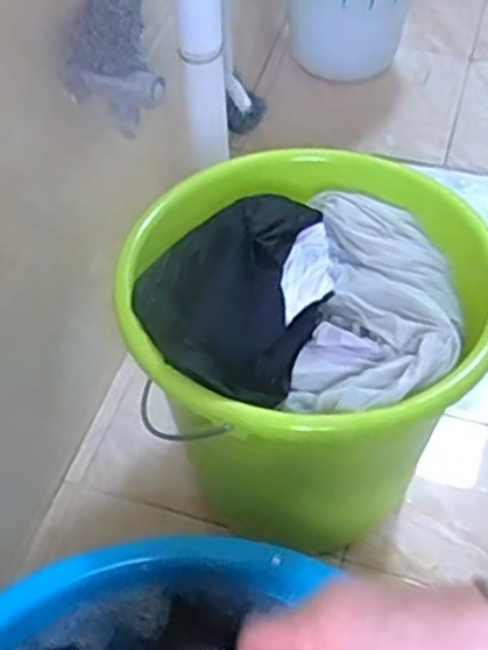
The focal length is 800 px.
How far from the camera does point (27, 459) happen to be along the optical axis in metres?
0.819

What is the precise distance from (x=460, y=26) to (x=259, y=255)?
0.933 meters

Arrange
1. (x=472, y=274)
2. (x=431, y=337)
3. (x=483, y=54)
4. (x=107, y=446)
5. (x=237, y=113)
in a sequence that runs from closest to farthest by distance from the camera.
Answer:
(x=431, y=337)
(x=472, y=274)
(x=107, y=446)
(x=237, y=113)
(x=483, y=54)

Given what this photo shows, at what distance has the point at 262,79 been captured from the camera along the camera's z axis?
49.34 inches

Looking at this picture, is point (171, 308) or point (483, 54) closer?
point (171, 308)

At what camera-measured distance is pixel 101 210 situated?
80.8 cm

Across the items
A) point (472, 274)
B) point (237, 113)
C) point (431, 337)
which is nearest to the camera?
point (431, 337)

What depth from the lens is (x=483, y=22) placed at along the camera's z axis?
1.369 meters

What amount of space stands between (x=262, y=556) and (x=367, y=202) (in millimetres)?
328

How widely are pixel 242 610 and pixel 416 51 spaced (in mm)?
975

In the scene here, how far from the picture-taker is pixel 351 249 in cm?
71.9

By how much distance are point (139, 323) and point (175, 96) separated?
39.4 centimetres

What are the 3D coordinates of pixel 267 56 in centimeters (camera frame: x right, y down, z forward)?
(3.5, -40.1, 123.2)

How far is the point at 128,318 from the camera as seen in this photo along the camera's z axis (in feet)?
2.101

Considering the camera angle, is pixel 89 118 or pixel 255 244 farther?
pixel 89 118

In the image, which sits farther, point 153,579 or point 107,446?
point 107,446

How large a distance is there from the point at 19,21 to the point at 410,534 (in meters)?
0.604

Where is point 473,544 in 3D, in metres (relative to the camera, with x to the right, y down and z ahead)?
(0.239, 0.229, 0.824)

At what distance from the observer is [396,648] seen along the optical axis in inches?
12.75

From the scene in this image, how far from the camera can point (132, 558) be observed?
2.100ft

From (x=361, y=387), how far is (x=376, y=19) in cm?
79.8

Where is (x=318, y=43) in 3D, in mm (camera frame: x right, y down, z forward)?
(116, -434, 1275)

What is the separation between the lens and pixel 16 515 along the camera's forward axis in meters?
0.813
